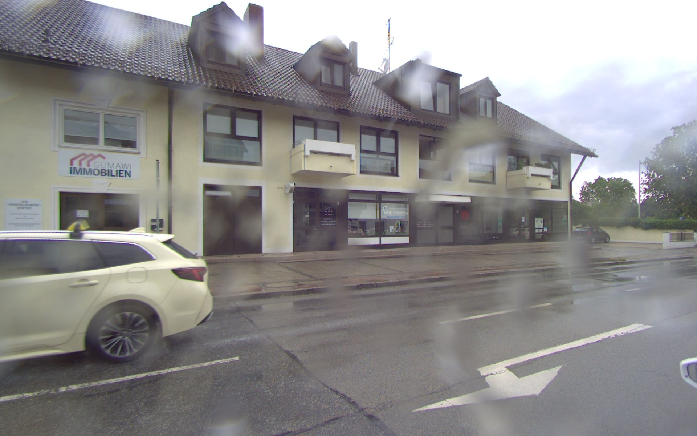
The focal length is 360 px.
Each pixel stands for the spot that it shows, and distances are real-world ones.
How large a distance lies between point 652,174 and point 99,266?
46.3 m

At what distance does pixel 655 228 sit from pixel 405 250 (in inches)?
1070

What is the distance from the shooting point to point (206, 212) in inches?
526

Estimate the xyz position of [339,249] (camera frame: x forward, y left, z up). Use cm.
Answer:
(1510, 48, -117)

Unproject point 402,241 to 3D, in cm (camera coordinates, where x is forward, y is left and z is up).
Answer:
(1770, -255, -99)

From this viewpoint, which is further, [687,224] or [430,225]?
[687,224]

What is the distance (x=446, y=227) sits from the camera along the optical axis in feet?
64.2

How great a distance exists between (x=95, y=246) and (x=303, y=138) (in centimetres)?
1026

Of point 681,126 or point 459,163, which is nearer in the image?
point 459,163

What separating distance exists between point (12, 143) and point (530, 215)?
2477cm

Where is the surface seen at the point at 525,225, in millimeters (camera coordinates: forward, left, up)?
(22794, -11083, -299)

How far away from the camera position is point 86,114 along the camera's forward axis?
1205cm

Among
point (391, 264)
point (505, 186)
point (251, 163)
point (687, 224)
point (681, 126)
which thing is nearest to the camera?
point (391, 264)

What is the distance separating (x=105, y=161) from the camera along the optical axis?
38.8 ft

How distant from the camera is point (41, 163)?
36.1ft

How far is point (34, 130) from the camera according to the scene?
10.9 m

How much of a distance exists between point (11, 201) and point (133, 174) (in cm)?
328

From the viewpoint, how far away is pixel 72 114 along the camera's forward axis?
11.8 m

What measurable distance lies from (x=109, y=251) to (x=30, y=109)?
34.5 ft

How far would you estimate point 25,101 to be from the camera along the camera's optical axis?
10.8 meters

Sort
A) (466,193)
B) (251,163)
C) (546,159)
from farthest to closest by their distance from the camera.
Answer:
(546,159) > (466,193) > (251,163)

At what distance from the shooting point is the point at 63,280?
3736 mm
